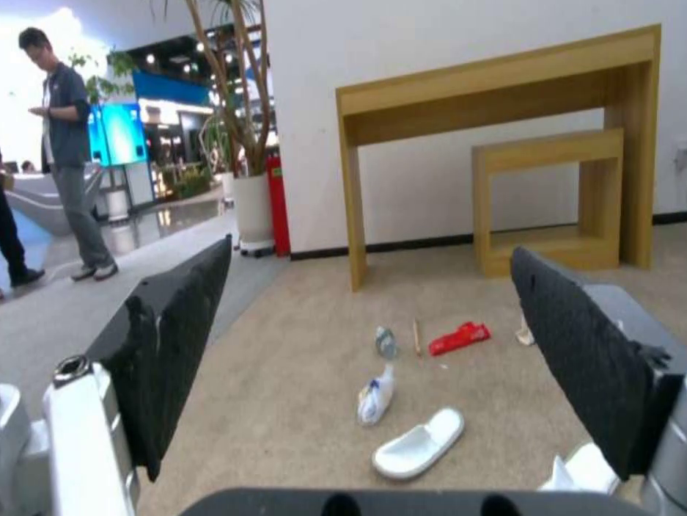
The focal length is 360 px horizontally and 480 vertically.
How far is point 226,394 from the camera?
44.57 inches

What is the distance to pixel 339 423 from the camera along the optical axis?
933mm

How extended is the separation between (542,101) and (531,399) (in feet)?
4.260

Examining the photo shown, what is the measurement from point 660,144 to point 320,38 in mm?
1973

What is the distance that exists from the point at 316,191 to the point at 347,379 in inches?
54.19

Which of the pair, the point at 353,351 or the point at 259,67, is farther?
the point at 259,67

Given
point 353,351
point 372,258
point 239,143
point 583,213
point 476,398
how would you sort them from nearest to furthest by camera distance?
1. point 476,398
2. point 353,351
3. point 583,213
4. point 372,258
5. point 239,143

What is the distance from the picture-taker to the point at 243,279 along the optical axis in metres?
2.253

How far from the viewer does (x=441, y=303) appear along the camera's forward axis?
1.487 m

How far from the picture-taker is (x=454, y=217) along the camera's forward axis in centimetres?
221.4

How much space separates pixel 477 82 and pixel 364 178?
0.908 meters

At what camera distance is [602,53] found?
4.589 ft

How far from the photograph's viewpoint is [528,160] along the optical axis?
154.2cm

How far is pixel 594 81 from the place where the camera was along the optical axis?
164.3 cm

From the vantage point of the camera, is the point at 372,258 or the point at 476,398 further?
the point at 372,258

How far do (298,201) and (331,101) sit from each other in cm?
52.2

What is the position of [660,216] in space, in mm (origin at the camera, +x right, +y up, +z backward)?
(1802, 175, -1987)

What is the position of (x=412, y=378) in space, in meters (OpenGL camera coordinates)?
(0.207, -0.271, -1.061)

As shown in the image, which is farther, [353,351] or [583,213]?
[583,213]

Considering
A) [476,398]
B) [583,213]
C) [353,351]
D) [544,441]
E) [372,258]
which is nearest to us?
[544,441]

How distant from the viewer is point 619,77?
157.6 cm

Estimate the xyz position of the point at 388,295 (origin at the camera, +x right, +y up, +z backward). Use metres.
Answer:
(0.212, -0.131, -1.652)

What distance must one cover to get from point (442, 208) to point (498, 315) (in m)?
0.982
